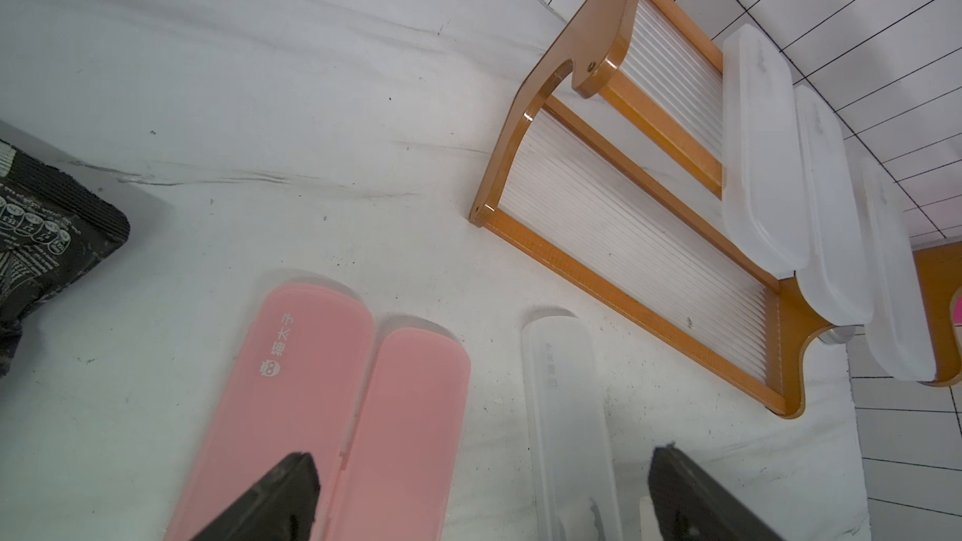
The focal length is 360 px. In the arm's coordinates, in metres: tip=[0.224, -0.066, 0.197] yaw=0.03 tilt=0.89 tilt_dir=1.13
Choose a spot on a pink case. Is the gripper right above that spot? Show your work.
Pink case: at (288, 403)
Spot straight below the gripper: (344, 413)
Error right in the picture: about -0.037 m
Error up in the picture: about 0.007 m
Picture right, in the arm's axes = (cos(yaw), sin(yaw)) = (cos(0.03), sin(0.03)) = (1.000, 0.030)
Picture up, in the arm's axes = (-sin(yaw), cos(yaw)) = (-0.030, 1.000)
Move = error right * picture right + error up * picture up = -0.037 * (1.000, 0.030) + 0.007 * (-0.030, 1.000) = (-0.037, 0.006) m
Target = tip + move = (0.224, -0.066) + (-0.037, 0.006) = (0.187, -0.060) m
Length of the move = sqrt((-0.037)^2 + 0.006^2) = 0.037 m
Lined up (within 0.02 m)? 0.037 >= 0.02, so no
